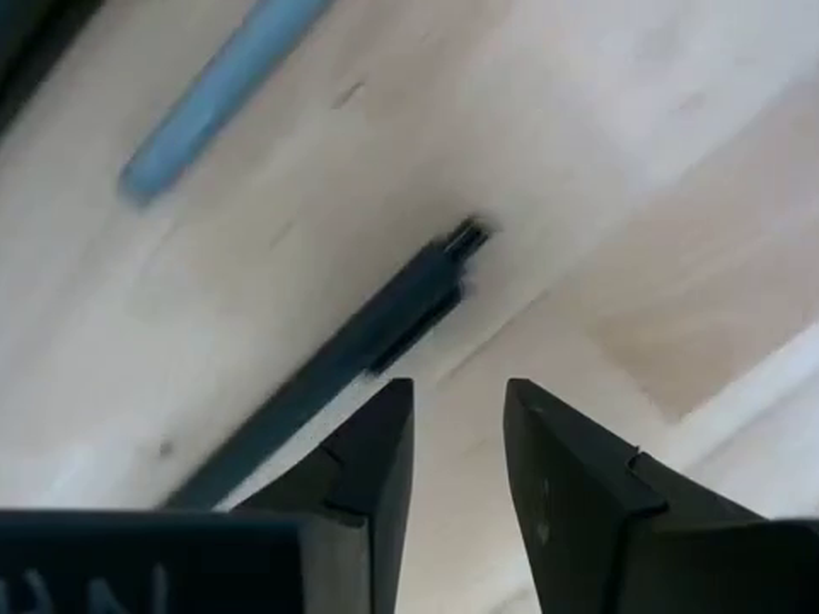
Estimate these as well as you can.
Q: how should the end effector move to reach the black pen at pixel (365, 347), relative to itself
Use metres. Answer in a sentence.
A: 0.020 meters left, 0.007 meters up and 0.015 meters forward to get there.
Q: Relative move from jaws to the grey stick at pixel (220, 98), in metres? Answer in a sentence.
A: It's 0.045 meters left, 0.058 meters up and 0.011 meters forward.
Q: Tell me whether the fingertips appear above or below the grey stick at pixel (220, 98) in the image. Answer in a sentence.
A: In the image, the fingertips are below the grey stick at pixel (220, 98).
